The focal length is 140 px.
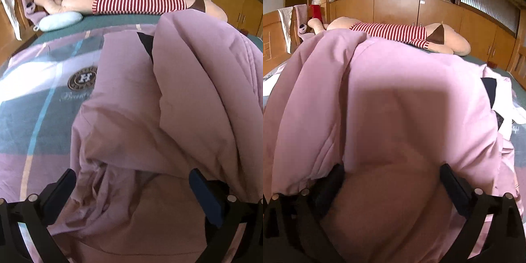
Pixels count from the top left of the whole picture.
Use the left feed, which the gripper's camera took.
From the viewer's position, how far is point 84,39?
16.07 inches

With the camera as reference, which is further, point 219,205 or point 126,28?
point 126,28

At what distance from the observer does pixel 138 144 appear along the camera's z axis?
134 mm

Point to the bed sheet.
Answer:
(9, 127)

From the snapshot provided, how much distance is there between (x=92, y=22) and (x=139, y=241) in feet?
2.925

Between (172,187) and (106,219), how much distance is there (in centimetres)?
7.5

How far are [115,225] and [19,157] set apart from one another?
20.9 cm

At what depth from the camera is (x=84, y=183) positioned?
0.431 feet

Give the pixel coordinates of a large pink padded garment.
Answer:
(187,105)

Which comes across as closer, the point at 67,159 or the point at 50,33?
the point at 67,159

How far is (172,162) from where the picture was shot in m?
0.133

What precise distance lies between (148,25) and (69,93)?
19.79 inches

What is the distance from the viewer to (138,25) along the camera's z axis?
0.476m

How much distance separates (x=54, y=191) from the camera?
2.86 inches

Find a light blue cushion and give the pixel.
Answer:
(58, 20)

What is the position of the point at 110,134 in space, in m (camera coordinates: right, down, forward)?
(-0.022, 0.003, 0.137)

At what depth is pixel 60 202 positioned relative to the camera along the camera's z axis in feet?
0.248

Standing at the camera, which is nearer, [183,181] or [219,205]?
[219,205]

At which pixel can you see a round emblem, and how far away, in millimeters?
[83, 77], 280 millimeters

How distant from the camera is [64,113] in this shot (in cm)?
22.9

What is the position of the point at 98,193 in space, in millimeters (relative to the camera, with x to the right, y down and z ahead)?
(-33, 61, 122)
